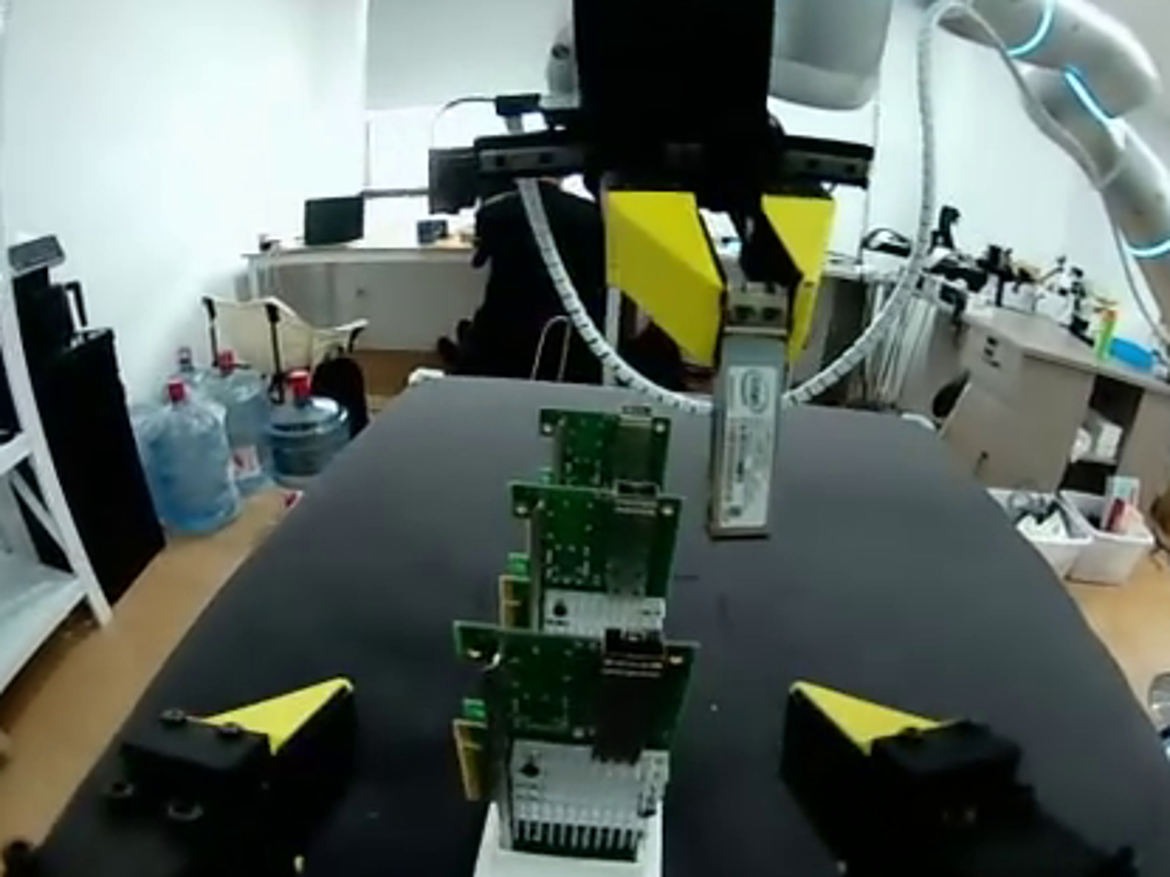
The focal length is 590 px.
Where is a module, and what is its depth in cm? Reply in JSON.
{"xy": [562, 737], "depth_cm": 17.0}
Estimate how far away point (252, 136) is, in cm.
218.2
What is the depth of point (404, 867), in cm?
21.6
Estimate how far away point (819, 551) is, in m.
0.446
